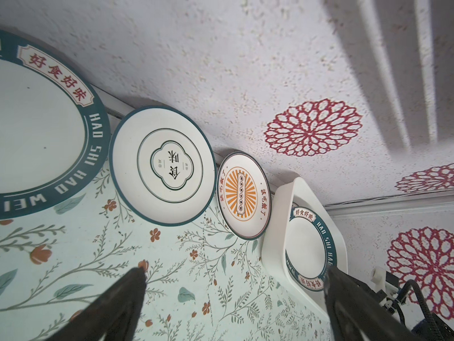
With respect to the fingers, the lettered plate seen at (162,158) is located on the left.
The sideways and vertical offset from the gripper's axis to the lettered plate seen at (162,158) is 111 millimetres to the left and 34 millimetres down.
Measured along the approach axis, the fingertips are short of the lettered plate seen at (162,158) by 220 millimetres.
